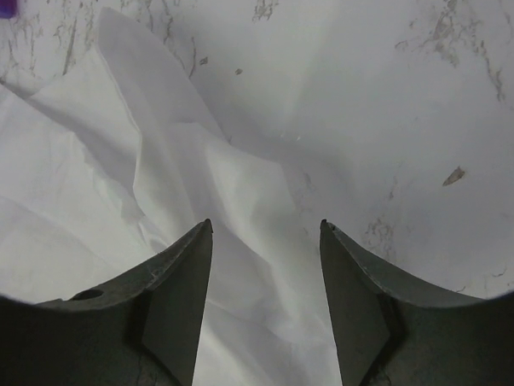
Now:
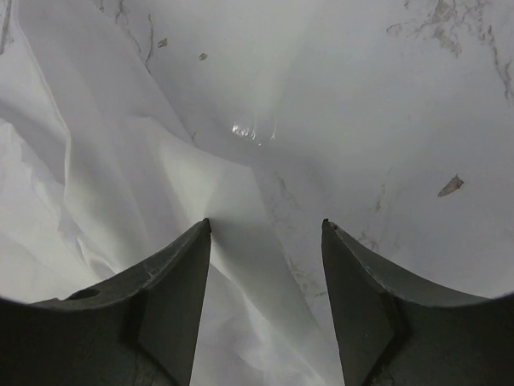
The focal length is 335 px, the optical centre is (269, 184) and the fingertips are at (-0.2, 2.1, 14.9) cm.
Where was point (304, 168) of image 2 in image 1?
[326, 164]
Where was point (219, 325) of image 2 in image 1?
[252, 303]
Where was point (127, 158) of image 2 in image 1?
[176, 157]
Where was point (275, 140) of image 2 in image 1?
[301, 141]
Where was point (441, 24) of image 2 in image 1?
[440, 40]
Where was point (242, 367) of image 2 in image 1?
[273, 340]
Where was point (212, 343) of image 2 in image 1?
[247, 318]
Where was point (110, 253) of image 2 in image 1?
[167, 232]
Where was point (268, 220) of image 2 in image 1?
[295, 210]
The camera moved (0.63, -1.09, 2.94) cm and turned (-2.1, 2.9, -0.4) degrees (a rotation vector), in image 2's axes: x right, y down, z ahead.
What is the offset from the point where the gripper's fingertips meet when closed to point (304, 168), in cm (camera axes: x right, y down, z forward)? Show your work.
In image 1: (326, 164)
Lens distortion: small
With the camera's turn undone = (326, 164) rotated by (2.1, -2.9, 0.4) degrees = (309, 152)
Disparity in y = 152 − 168 = -16 px
Pixels from centre = 152 − 184 = -32 px
Depth = (focal length × move down − pixels from centre × move ahead) ÷ disparity = (335 × (-1.09) − (-32) × 2.94) ÷ (-16) = (-365.15 − (-94.08)) ÷ (-16) = -271.07 ÷ (-16) = 16.9 cm
Right of the camera = (x − centre x) × depth ÷ focal length = (304 − 269) × 16.9 ÷ 335 = 1.8 cm
Down from the camera = (y − centre y) × depth ÷ focal length = (168 − 184) × 16.9 ÷ 335 = -0.8 cm
Offset = (right, down, depth) − fingertips = (1.8, -0.8, 16.9) − (-0.2, 2.1, 14.9) = (2.0, -2.9, 2.0) cm
Between the fingers? no
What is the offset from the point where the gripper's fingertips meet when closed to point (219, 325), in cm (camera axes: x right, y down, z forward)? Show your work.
In image 1: (252, 303)
Lens distortion: small
With the camera's turn undone = (252, 303) rotated by (2.1, -2.9, 0.4) degrees = (234, 290)
Disparity in y = 290 − 325 = -35 px
Pixels from centre = 290 − 184 = 106 px
Depth = (focal length × move down − pixels from centre × move ahead) ÷ disparity = (335 × (-1.09) − 106 × 2.94) ÷ (-35) = (-365.15 − 311.64) ÷ (-35) = -676.79 ÷ (-35) = 19.3 cm
Right of the camera = (x − centre x) × depth ÷ focal length = (219 − 269) × 19.3 ÷ 335 = -2.9 cm
Down from the camera = (y − centre y) × depth ÷ focal length = (325 − 184) × 19.3 ÷ 335 = 8.1 cm
Offset = (right, down, depth) − fingertips = (-2.9, 8.1, 19.3) − (-0.2, 2.1, 14.9) = (-2.7, 6.0, 4.4) cm
Between the fingers? no
